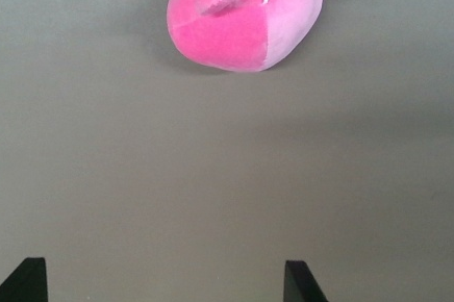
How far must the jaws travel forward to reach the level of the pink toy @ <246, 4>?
Approx. 287 mm.

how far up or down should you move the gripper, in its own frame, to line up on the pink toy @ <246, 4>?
177 mm up.

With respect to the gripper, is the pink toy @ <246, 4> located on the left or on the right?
Right.

